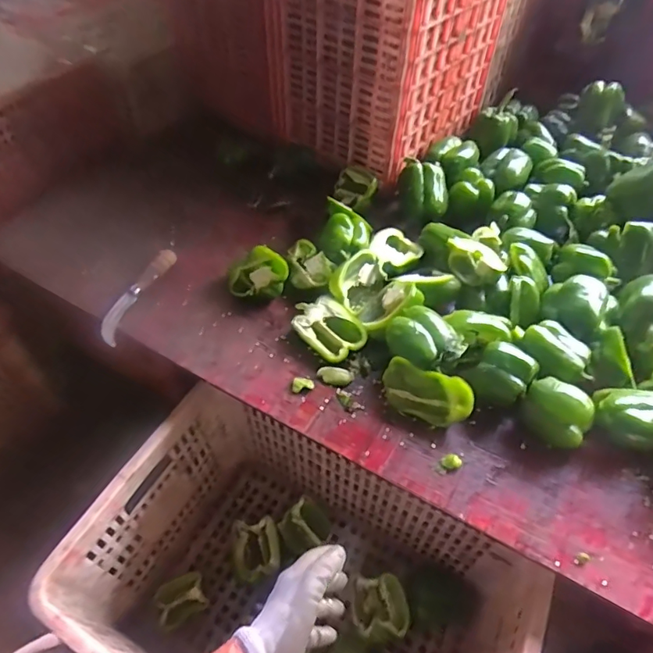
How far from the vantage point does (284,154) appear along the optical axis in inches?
41.33

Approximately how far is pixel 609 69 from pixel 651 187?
0.663 metres

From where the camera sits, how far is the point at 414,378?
2.015 feet

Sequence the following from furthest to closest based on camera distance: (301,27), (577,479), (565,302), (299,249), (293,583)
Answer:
(301,27)
(299,249)
(565,302)
(577,479)
(293,583)

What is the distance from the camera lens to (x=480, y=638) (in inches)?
27.74

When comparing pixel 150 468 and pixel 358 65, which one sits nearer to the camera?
pixel 150 468

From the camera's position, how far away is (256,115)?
1194 mm

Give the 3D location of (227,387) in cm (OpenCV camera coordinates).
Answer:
(-14.1, 8.8, 67.2)

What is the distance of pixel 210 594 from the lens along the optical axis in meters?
0.832

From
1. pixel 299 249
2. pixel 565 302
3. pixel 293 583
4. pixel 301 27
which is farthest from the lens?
pixel 301 27

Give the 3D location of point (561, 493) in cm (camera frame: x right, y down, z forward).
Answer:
(27.9, 19.8, 55.8)

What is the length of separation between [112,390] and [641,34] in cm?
185.3

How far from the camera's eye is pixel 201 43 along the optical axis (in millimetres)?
1133

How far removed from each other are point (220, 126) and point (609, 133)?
37.37 inches

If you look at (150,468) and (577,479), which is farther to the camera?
(150,468)

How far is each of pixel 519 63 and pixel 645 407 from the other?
1136 mm

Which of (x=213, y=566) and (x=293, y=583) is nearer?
(x=293, y=583)

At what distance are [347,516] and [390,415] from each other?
356 millimetres

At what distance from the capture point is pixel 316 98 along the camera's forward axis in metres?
0.984

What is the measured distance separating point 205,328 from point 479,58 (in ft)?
2.767

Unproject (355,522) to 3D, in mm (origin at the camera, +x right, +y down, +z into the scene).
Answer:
(54, 367, 881)

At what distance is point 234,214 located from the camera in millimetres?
1061

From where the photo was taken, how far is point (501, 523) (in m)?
0.527
